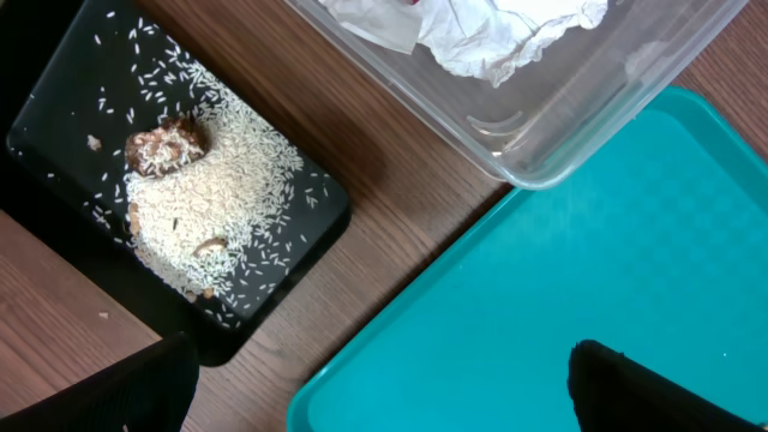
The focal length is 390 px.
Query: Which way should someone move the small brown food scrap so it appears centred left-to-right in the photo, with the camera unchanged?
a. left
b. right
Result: b.
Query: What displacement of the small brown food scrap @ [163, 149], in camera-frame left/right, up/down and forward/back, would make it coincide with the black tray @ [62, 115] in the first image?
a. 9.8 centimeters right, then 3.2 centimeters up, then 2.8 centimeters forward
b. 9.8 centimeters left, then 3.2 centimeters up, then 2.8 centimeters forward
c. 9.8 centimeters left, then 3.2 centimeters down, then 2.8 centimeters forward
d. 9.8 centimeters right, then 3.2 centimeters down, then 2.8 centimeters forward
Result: b.
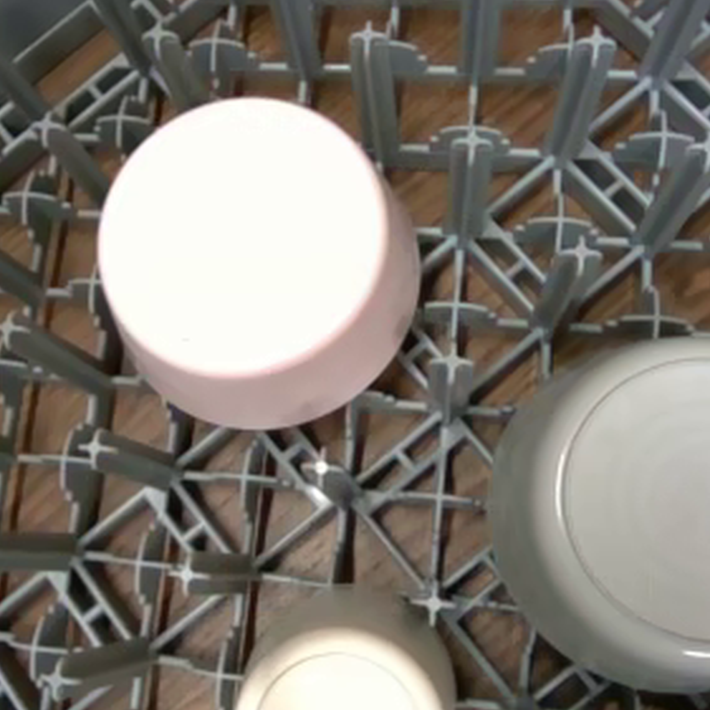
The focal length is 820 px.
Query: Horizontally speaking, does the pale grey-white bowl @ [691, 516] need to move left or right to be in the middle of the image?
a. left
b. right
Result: a.
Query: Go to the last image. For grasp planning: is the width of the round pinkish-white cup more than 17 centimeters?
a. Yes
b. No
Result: b.
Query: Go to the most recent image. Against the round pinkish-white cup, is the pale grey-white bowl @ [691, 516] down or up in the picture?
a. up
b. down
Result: b.
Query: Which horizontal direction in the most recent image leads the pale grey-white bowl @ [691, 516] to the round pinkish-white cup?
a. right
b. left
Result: b.
